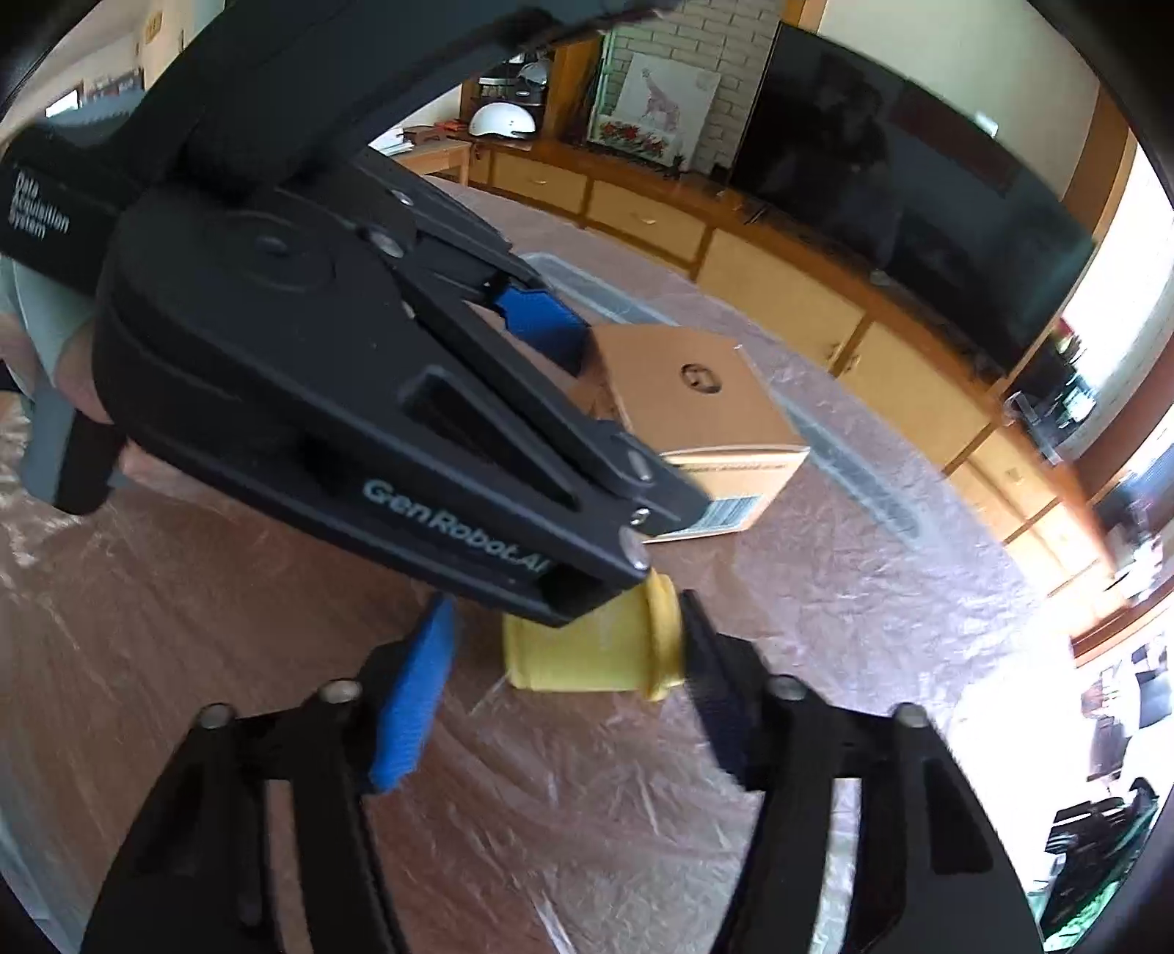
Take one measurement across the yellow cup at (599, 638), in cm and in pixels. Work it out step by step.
Real size ≈ 4.2 cm
Edges: (502, 643), (682, 634)
Size in pixels = √((682 − 502)² + (643 − 634)²) = 180 px
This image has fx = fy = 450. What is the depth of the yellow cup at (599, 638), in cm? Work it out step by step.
Distance from the camera = focal length × real size / size in pixels = 450 × 4.2 / 180 = 10.5 cm
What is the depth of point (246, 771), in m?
0.048
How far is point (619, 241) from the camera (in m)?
1.416
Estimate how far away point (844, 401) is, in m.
0.226
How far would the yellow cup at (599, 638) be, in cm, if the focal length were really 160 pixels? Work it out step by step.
Distance from the camera = focal length × real size / size in pixels = 160 × 4.2 / 180 = 3.7 cm
